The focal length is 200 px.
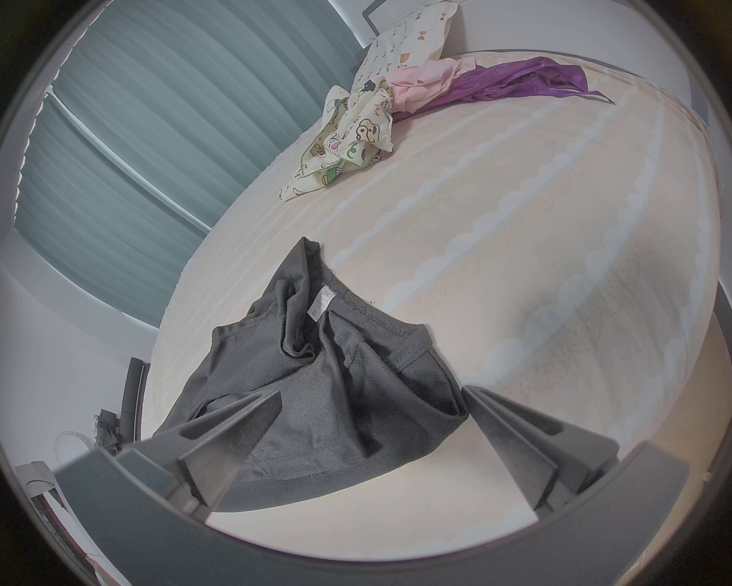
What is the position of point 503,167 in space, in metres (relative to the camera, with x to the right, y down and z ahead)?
(0.129, -0.117, 0.142)

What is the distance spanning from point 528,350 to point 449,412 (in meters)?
0.053

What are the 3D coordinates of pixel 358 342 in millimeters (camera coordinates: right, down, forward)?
(-4, 32, 125)

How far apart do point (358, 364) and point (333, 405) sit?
0.030 metres

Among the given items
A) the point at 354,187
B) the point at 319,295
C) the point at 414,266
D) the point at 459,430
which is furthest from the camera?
the point at 354,187

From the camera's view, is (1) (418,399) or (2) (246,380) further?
(2) (246,380)

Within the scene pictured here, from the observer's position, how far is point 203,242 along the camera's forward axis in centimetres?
105.8

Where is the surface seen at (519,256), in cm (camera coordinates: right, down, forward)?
(9.9, -2.4, 10.6)

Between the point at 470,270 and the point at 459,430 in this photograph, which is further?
the point at 470,270

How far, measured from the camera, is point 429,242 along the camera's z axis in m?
0.148

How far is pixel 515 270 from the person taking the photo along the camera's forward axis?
4.11 inches

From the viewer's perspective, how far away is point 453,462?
77 mm

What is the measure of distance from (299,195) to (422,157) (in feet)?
0.796

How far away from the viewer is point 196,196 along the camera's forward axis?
111.5 centimetres

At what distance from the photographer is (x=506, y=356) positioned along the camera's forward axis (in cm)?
8.8

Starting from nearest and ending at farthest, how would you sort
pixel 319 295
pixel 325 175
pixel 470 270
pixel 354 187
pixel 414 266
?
1. pixel 470 270
2. pixel 414 266
3. pixel 319 295
4. pixel 354 187
5. pixel 325 175

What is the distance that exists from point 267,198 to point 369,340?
0.556 meters

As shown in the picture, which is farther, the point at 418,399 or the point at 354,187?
the point at 354,187

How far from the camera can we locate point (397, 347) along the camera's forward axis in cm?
11.6

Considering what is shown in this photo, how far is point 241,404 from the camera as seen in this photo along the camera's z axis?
2.62 inches

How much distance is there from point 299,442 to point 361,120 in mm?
344

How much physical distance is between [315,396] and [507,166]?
0.819 ft

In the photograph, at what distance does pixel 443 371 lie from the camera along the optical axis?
0.324 feet
